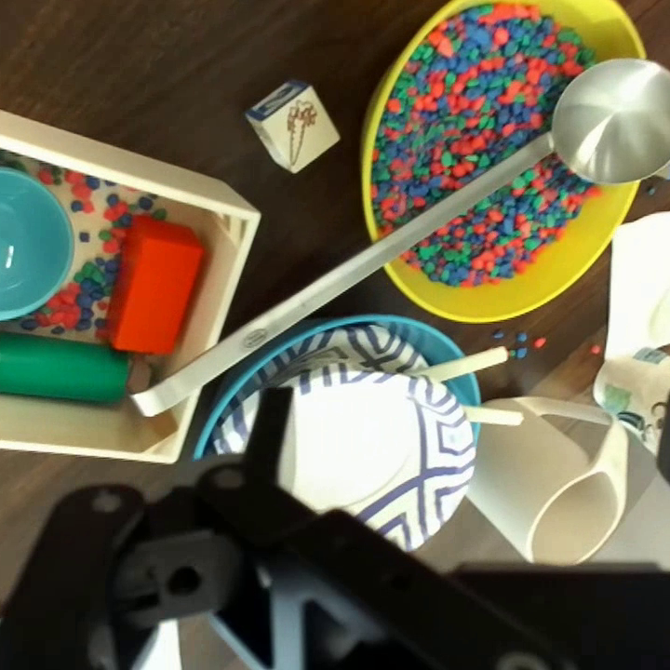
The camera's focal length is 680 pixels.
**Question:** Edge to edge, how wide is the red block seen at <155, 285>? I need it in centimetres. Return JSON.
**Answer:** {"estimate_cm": 3.8}

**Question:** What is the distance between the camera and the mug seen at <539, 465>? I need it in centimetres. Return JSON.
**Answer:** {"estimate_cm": 43.9}

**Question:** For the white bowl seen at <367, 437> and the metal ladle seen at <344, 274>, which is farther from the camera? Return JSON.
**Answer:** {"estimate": "white bowl"}

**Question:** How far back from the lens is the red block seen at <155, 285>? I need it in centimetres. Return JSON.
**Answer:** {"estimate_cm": 32.2}

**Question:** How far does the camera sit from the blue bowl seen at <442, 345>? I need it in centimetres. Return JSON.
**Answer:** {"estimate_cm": 37.8}

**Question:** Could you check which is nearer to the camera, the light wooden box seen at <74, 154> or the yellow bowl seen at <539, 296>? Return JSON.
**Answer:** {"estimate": "light wooden box"}

